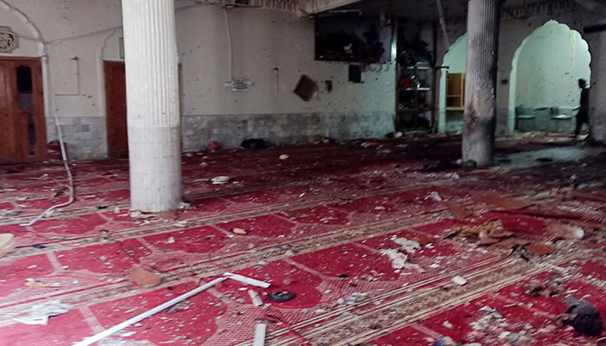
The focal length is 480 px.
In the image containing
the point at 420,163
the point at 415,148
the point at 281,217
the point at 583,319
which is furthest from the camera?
the point at 415,148

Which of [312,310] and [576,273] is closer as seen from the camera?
[312,310]

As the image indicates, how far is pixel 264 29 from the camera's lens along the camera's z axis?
12.3 m

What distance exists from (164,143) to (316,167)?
12.7 feet

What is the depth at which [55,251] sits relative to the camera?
420 centimetres

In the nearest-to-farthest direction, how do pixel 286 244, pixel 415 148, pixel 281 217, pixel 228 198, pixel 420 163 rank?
pixel 286 244 → pixel 281 217 → pixel 228 198 → pixel 420 163 → pixel 415 148

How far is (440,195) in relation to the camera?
6.40 m

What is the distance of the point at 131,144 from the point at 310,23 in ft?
28.8

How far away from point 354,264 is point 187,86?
27.8 feet

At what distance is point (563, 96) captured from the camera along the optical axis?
1597 centimetres

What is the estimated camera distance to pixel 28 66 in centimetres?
937

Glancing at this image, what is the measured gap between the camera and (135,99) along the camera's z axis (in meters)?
5.38

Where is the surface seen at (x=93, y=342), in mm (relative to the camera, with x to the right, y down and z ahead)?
(-1121, 907, 2590)

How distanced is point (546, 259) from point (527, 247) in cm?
26

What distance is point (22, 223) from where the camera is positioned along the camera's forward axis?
507 centimetres

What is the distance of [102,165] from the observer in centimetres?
927

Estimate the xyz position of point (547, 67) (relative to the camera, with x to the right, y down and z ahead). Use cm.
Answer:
(816, -354, 1612)

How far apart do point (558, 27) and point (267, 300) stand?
53.4 feet

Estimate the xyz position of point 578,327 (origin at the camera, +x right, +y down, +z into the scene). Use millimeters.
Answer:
(1558, 873, 2730)

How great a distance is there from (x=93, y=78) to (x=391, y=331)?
9224mm

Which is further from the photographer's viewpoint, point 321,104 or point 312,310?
point 321,104

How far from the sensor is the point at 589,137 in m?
12.1

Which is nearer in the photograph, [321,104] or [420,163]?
[420,163]
